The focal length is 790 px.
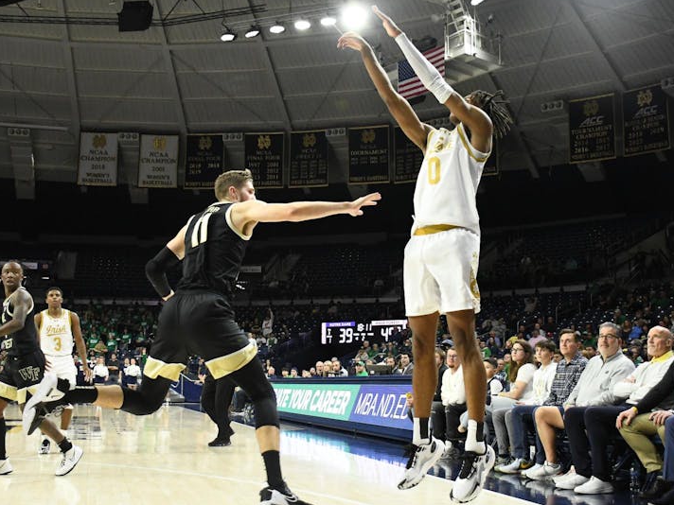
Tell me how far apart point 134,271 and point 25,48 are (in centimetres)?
1161

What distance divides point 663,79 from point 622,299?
671 cm

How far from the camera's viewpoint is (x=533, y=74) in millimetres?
24698

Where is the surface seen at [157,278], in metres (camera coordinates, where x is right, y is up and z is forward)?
(-1.25, -0.18, 5.47)

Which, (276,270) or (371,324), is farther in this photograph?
(276,270)

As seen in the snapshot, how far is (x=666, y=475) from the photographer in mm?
5947

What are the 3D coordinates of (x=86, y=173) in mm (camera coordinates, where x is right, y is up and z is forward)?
(-9004, 2843, 28159)

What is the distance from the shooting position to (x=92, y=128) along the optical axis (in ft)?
94.3

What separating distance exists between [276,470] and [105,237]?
3219cm

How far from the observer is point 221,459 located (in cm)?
880

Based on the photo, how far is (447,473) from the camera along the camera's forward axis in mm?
7943

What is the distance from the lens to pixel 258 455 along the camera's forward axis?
9.17 meters

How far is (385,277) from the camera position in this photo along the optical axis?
32.2 m

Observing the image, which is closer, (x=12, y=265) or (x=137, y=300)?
(x=12, y=265)

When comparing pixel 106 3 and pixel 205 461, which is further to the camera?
pixel 106 3

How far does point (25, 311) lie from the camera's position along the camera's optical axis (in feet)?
24.0

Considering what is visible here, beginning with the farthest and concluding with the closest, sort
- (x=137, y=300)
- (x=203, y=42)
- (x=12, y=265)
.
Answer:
(x=137, y=300) > (x=203, y=42) > (x=12, y=265)

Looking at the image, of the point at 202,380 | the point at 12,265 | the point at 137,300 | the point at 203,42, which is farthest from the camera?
the point at 137,300

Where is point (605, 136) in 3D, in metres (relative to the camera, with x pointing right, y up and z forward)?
(7.95, 3.43, 23.27)

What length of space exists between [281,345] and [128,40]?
11.8 metres

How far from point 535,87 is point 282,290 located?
44.9 feet

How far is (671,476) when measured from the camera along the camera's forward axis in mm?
5904

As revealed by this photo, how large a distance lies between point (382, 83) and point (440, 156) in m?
0.61
